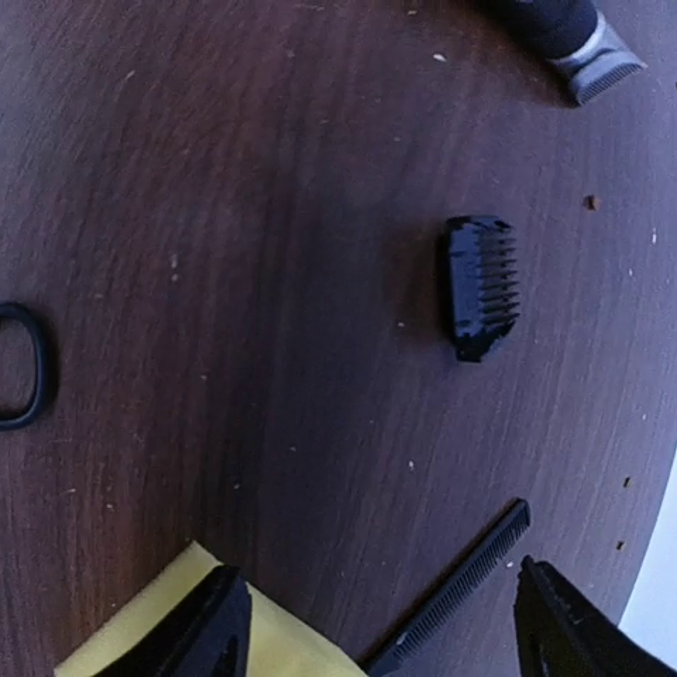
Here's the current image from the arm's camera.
Operator: To get the black trimmer at pixel (567, 31) farther from the gripper, should someone slide it right or left in the camera image?
Robot: right
Operator: After turning this image 90 degrees to the right, is the black trimmer at pixel (567, 31) in the top or bottom half?
Robot: bottom
Operator: Was the camera aimed too far right to have the comb at pixel (483, 271) centred?
Robot: no
